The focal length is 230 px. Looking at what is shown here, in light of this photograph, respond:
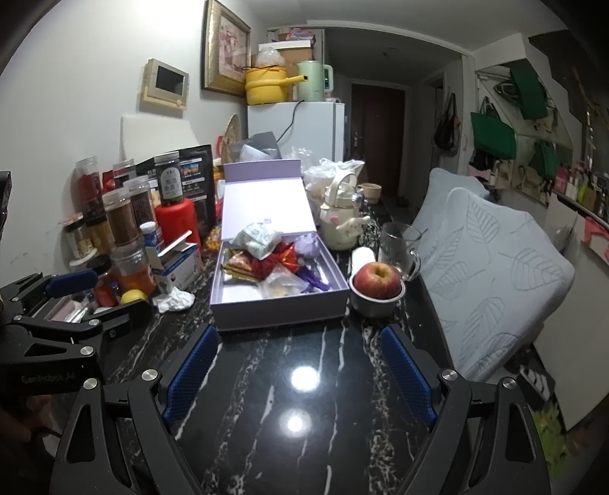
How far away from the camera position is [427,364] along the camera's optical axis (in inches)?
3.25

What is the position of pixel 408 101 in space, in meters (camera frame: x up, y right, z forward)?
(2.586, 1.780, 2.883)

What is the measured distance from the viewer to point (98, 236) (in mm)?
388

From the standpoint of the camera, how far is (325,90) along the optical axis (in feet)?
3.35

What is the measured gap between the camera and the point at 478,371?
318 mm

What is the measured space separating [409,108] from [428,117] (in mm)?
654

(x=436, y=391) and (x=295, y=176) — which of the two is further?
(x=295, y=176)

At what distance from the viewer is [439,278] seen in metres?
0.54

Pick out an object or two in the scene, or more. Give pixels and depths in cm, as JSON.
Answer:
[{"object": "leaf-print soft pouch", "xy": [259, 238], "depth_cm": 46.7}]

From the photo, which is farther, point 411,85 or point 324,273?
point 411,85

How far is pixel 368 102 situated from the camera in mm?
3096

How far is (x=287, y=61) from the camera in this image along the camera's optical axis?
101.0 centimetres

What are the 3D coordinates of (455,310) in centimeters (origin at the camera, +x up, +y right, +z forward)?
(-11.7, 35.7, 44.3)

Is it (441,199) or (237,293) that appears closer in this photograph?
(237,293)

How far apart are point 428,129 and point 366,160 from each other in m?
1.26

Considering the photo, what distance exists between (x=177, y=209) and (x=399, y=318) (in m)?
0.50

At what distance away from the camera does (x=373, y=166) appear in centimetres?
361.8

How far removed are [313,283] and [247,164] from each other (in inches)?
15.81
